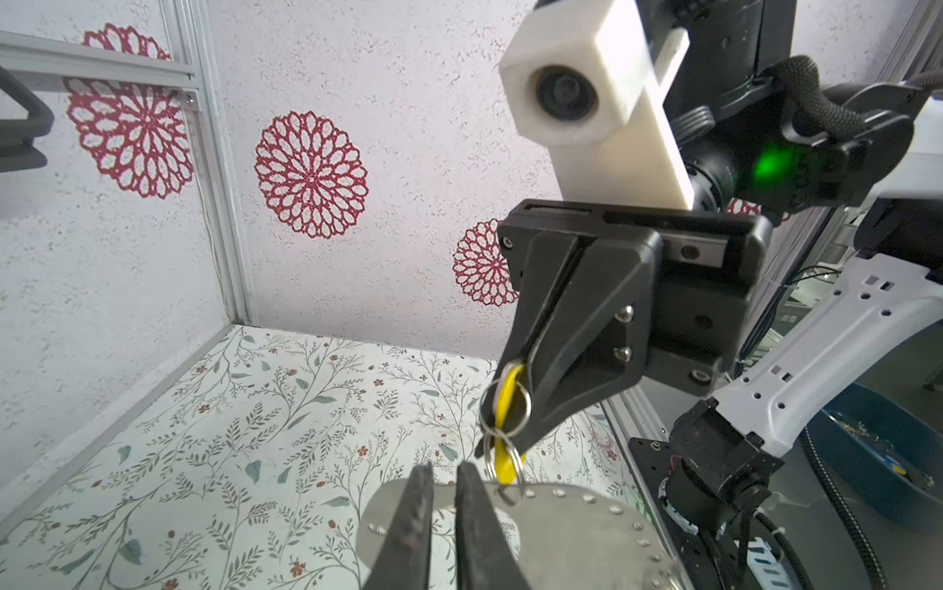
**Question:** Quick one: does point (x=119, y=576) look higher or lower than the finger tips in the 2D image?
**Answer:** Lower.

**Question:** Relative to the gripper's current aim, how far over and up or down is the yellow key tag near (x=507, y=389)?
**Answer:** Right: 2cm and up: 1cm.

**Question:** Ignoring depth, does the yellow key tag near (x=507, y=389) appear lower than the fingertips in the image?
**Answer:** No.

